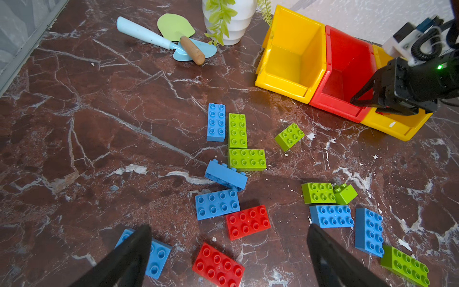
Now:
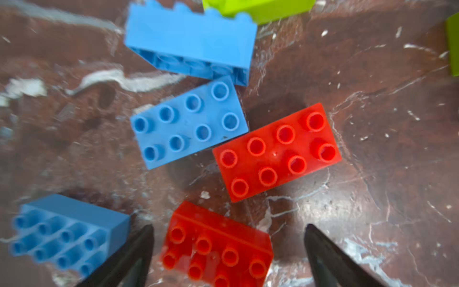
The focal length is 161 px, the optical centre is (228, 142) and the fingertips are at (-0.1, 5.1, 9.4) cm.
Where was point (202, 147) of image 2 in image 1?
[222, 213]
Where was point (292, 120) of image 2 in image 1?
[255, 209]
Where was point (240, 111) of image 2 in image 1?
[238, 202]
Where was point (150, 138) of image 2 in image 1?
[203, 206]
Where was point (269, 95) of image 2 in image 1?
[246, 197]
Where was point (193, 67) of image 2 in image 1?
[220, 180]
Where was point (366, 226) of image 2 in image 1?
[281, 263]
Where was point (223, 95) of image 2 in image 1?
[234, 195]
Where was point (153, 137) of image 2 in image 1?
[204, 206]
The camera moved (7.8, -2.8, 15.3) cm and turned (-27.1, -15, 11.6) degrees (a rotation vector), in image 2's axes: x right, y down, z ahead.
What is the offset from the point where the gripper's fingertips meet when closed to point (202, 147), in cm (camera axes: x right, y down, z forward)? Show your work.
In image 1: (222, 213)
Lens distortion: small
With the camera's turn undone = (222, 213) rotated by (27.1, 15, -11.6) degrees = (270, 129)
Parallax in x = 270 - 202 = 68 px
Pixels from centre = 270 - 228 = 42 px
Depth = (focal length × move right - pixels from centre × move ahead) / parallax = (161 × 7.8 - 42 × 15.3) / 68 = (1255.8 - 642.6) / 68 = 613.2 / 68 = 9.0 cm
Right of the camera = (x - centre x) × depth / focal length = (202 - 228) × 9.0 / 161 = -1.5 cm
Down from the camera = (y - centre y) × depth / focal length = (147 - 142) × 9.0 / 161 = 0.3 cm
From the fingertips = (right, down, depth) - fingertips = (-1.5, 0.3, 9.0) - (-0.1, 5.1, 9.4) = (-1.4, -4.8, -0.4) cm
Would closing now pinch that exact spot? no
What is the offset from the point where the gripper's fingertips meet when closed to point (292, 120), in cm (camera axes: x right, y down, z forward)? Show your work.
In image 1: (255, 209)
Lens distortion: small
With the camera's turn undone = (255, 209) rotated by (27.1, 15, -11.6) degrees = (304, 120)
Parallax in x = 304 - 292 = 12 px
Pixels from centre = 304 - 228 = 76 px
Depth = (focal length × move right - pixels from centre × move ahead) / parallax = (161 × 7.8 - 76 × 15.3) / 12 = (1255.8 - 1162.8) / 12 = 93 / 12 = 7.8 cm
Right of the camera = (x - centre x) × depth / focal length = (292 - 228) × 7.8 / 161 = 3.1 cm
Down from the camera = (y - centre y) × depth / focal length = (120 - 142) × 7.8 / 161 = -1.1 cm
From the fingertips = (right, down, depth) - fingertips = (3.1, -1.1, 7.8) - (-0.1, 5.1, 9.4) = (3.2, -6.2, -1.6) cm
Would closing now pinch that exact spot? no
